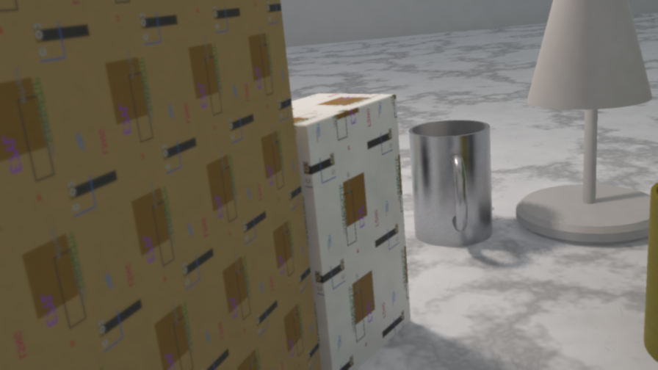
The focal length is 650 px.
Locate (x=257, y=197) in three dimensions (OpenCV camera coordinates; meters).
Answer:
(-0.036, 0.006, 0.323)

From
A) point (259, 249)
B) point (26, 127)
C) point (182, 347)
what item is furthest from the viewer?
point (259, 249)

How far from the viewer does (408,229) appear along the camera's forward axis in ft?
2.182

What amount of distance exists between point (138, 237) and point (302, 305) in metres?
0.153

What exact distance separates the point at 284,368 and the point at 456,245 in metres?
0.295

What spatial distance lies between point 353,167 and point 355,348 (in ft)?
0.391

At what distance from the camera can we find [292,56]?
2772 millimetres

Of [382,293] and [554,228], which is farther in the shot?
[554,228]

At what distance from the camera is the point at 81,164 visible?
0.214 metres

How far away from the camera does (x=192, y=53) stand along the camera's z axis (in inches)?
10.61

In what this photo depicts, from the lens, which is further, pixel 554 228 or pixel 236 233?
pixel 554 228

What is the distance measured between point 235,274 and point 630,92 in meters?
0.303

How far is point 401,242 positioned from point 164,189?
9.38 inches

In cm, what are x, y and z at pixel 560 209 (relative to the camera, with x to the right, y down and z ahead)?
(22.4, 2.4, 62.7)

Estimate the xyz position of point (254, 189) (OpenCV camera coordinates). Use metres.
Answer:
(-0.037, 0.002, 0.320)

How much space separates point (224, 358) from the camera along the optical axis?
29.8 centimetres

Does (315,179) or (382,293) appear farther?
(382,293)

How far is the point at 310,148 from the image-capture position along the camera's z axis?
0.363 m

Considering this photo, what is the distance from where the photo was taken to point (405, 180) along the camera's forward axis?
837mm

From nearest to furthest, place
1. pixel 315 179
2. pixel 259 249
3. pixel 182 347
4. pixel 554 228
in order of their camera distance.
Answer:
pixel 182 347 < pixel 259 249 < pixel 315 179 < pixel 554 228

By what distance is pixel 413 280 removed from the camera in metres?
0.549

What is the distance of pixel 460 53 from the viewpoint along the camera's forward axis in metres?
2.250

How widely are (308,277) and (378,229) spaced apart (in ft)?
0.239
